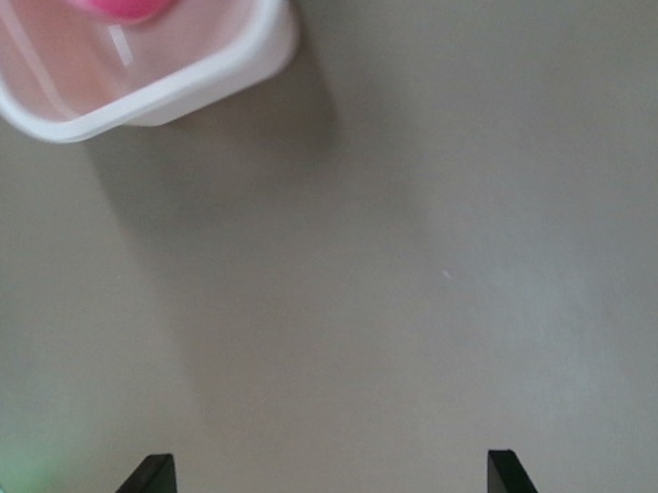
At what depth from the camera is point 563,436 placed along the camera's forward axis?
48.6 cm

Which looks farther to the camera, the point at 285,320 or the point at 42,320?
the point at 42,320

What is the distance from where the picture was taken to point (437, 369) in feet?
1.657

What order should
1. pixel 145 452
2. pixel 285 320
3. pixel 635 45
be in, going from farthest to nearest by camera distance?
pixel 145 452
pixel 285 320
pixel 635 45

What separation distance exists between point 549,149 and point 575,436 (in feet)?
0.901

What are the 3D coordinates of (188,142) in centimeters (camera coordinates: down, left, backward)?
(-10.2, 13.6, -53.1)

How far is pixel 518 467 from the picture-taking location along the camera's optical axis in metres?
0.129

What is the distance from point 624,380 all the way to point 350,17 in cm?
42.1

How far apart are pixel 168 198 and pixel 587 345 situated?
432 millimetres

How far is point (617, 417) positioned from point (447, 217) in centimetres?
25.1

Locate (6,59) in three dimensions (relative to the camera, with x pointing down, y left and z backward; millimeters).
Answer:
(-144, 248, -429)

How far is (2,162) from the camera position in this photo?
1.894 ft

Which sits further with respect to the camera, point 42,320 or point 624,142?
point 42,320

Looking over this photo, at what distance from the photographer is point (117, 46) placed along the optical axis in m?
0.536

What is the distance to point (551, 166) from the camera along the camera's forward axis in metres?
0.463

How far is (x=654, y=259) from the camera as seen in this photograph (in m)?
0.452

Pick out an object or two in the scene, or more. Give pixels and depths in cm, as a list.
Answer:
- tub (241, 63): 37.8 cm

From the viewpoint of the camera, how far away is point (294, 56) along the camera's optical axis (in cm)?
50.0
